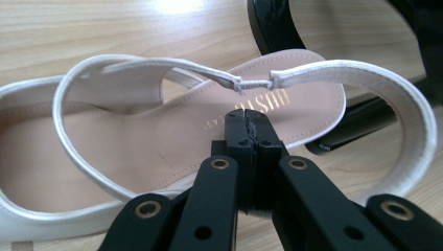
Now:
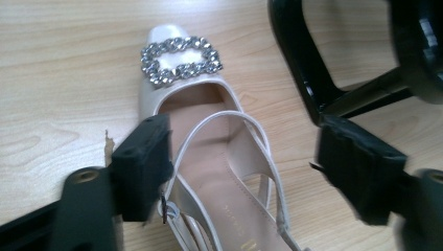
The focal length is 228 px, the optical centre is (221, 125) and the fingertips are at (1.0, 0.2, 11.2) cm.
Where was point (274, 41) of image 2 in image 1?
[256, 47]
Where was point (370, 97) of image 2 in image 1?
[373, 124]
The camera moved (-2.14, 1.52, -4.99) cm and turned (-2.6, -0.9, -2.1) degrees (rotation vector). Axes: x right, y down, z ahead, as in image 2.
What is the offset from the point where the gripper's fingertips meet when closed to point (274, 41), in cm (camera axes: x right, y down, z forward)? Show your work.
Same point in image 1: (256, 47)
Lens distortion: small
Corrected for the turn = (256, 47) rotated by (2.6, 0.9, 2.1) degrees = (263, 36)
Disparity in x = 263 - 274 = -11 px
Pixels from centre = 263 - 221 = 42 px
Depth = (focal length * move right - pixels from centre * move ahead) / disparity = (228 * (-2.14) - 42 * (-4.99)) / (-11) = (-487.92 - (-209.58)) / (-11) = -278.34 / (-11) = 25.3 cm
Right of the camera = (x - centre x) * depth / focal length = (274 - 221) * 25.3 / 228 = 5.9 cm
Down from the camera = (y - centre y) * depth / focal length = (41 - 125) * 25.3 / 228 = -9.3 cm
Offset = (right, down, depth) - fingertips = (5.9, -9.3, 25.3) - (1.0, 0.2, 11.2) = (4.9, -9.5, 14.1) cm
Would closing now pinch that exact spot? no
